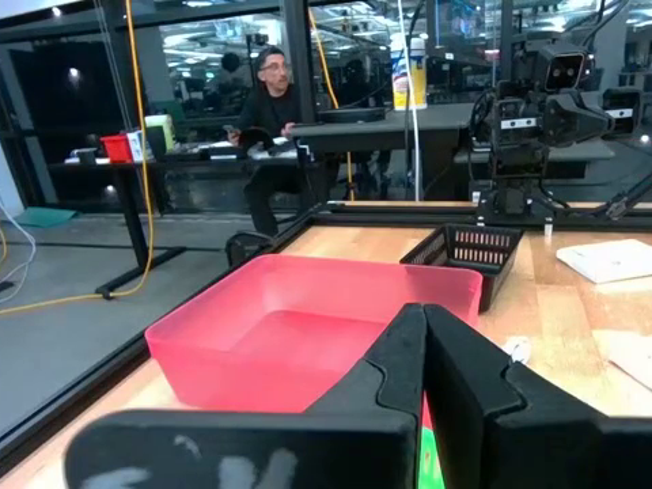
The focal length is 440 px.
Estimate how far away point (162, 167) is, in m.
2.254
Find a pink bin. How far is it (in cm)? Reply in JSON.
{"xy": [260, 344], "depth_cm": 44.7}
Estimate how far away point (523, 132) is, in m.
0.568
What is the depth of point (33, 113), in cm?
369.4
